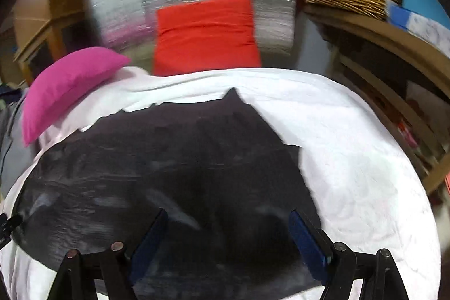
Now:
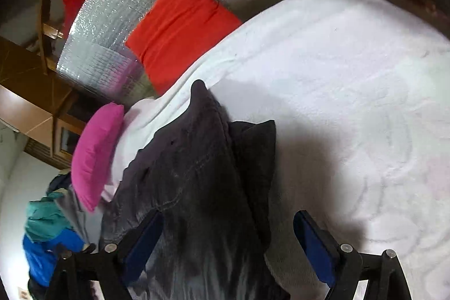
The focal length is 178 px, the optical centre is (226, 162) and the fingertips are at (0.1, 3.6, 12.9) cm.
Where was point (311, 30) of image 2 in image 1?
[322, 106]
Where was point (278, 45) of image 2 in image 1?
[297, 103]
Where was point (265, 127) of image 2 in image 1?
[289, 148]
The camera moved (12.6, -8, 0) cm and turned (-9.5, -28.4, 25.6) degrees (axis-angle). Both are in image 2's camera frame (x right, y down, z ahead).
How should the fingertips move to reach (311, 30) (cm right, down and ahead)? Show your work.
Match in image 1: (322, 106)
Lens distortion: large, but it mostly cancels out here
Without the rotation = (322, 106) rotated by (9.5, 28.4, -25.6) degrees = (439, -62)
Shift in x = 439 − 311 = 128 px
Pixels from centre = 439 − 226 = 213 px
Depth = (focal length × move right − pixels from centre × move ahead) ÷ shift = (178 × 12.6 − 213 × 0) ÷ 128 = (2242.8 − 0) ÷ 128 = 2242.8 ÷ 128 = 17.5 cm
Right of the camera ≈ 11.8 cm
Down from the camera ≈ -18.3 cm
From the fingertips = (right, down, depth) − fingertips = (11.8, -18.3, 17.5) − (0.1, 3.6, 12.9) = (11.7, -21.9, 4.6) cm
If I closed now, would that point be between the fingertips? no
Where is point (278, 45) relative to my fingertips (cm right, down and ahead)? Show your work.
Match in image 1: (297, 103)
Lens distortion: large, but it mostly cancels out here
Without the rotation = (297, 103) rotated by (9.5, 28.4, -25.6) degrees = (385, -29)
Shift in x = 385 − 278 = 107 px
Pixels from centre = 385 − 226 = 159 px
Depth = (focal length × move right − pixels from centre × move ahead) ÷ shift = (178 × 12.6 − 159 × 0) ÷ 107 = (2242.8 − 0) ÷ 107 = 2242.8 ÷ 107 = 21.0 cm
Right of the camera ≈ 7.6 cm
Down from the camera ≈ -17.0 cm
From the fingertips = (right, down, depth) − fingertips = (7.6, -17.0, 21.0) − (0.1, 3.6, 12.9) = (7.5, -20.6, 8.1) cm
If I closed now, would that point be between the fingertips? no
